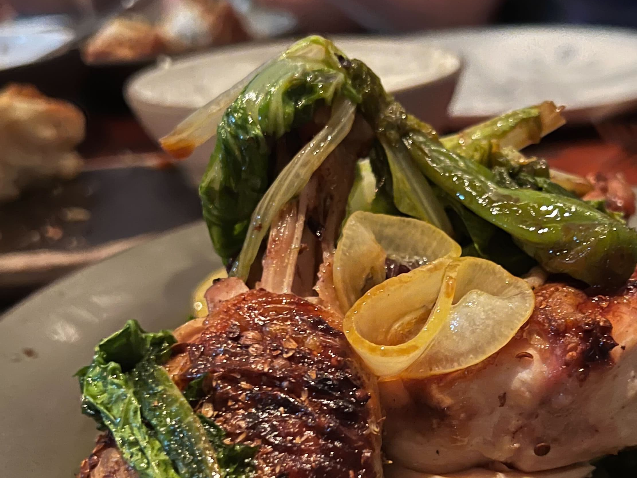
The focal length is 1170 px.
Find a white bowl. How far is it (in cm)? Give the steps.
Pixel: (231, 65)
Opposite edges: (125, 97), (460, 67)
Size in pixels = sqrt((460 - 125)^2 + (97 - 67)^2) = 336 px
Real size ≈ 15.8 cm
Depth = focal length * real size / size in pixels = 1170 * 15.8 / 336 = 55.0 cm
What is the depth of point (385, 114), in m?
0.337
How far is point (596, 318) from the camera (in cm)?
30.1
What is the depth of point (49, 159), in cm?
58.1
